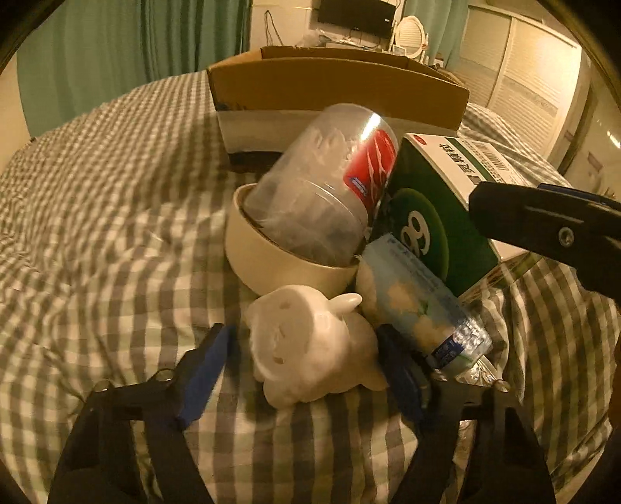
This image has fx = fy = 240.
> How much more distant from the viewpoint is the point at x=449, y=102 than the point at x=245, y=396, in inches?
2.2
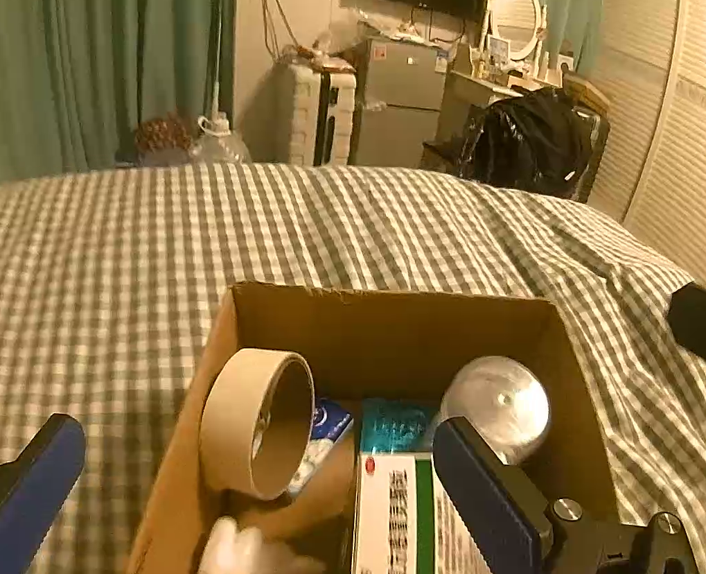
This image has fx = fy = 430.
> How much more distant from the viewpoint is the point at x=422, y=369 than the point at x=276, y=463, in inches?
2.3
